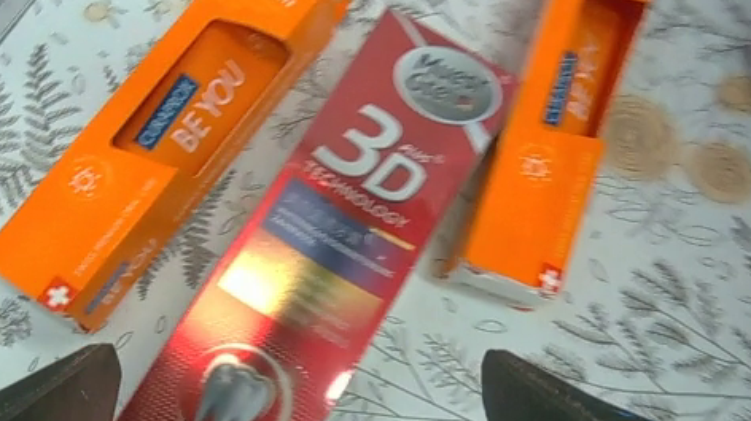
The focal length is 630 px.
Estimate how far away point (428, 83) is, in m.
0.215
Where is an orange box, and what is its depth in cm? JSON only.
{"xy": [137, 170], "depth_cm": 20.5}
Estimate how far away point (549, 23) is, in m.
0.228
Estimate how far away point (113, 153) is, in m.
0.206
